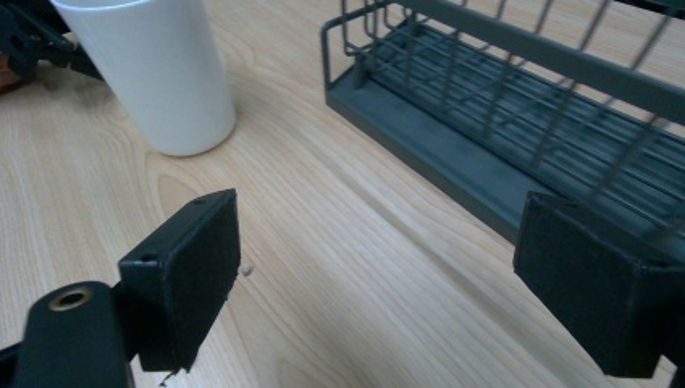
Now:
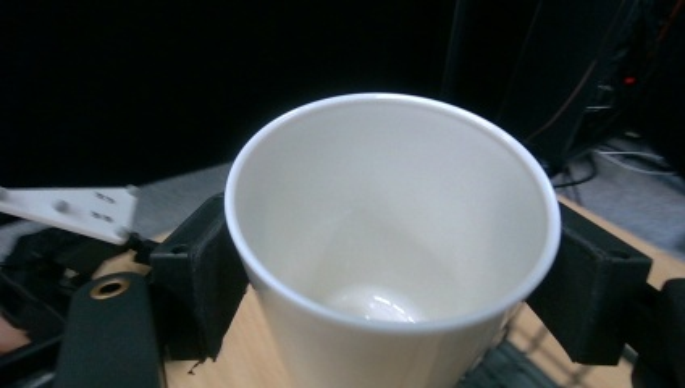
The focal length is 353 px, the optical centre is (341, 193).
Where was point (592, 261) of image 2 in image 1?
on the gripper
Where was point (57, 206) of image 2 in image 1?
out of view
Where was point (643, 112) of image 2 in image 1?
out of view
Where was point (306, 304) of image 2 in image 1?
moved
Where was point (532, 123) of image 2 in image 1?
out of view
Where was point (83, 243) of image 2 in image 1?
out of view
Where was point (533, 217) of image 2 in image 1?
out of view
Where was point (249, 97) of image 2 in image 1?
out of view
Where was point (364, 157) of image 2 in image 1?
out of view
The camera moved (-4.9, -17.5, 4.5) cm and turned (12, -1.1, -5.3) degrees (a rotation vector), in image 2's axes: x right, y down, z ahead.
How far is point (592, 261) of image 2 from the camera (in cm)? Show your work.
Same point in image 1: it moves with the camera, so can't triangulate
Depth ~ 6.8 cm
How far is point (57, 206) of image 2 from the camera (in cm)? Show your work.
Same point in image 1: out of view, so can't triangulate
Depth ~ 21.8 cm
